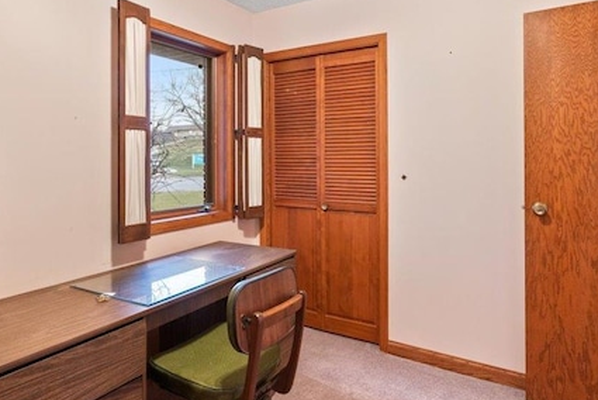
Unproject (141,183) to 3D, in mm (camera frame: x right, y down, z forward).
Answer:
(-867, -96, 2238)

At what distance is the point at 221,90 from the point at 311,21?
84 cm

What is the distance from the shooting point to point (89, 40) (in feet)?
6.60

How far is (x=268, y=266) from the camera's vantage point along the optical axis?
227 centimetres

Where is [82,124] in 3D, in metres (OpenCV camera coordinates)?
(-1.09, -0.39, 2.03)

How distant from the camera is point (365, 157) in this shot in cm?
282

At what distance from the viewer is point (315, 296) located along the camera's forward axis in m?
3.14

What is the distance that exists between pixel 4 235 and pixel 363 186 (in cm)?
205

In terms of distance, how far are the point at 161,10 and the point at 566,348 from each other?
9.54ft

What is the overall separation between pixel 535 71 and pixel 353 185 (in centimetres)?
131

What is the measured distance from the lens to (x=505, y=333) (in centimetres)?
240

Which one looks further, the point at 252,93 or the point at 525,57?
the point at 252,93

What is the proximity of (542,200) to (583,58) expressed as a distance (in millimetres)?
735

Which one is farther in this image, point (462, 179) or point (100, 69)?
point (462, 179)

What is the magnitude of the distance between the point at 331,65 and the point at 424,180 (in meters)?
1.06

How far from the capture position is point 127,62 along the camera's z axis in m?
2.09

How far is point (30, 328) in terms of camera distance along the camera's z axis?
142 cm

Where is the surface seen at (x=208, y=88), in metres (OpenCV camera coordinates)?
(-0.66, -0.83, 2.93)

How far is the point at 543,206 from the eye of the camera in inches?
83.2

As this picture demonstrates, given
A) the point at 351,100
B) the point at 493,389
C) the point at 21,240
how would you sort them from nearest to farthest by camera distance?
1. the point at 21,240
2. the point at 493,389
3. the point at 351,100

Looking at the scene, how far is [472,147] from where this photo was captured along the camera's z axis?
2411 millimetres

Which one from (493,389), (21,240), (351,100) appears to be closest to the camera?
(21,240)

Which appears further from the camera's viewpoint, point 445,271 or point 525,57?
point 445,271
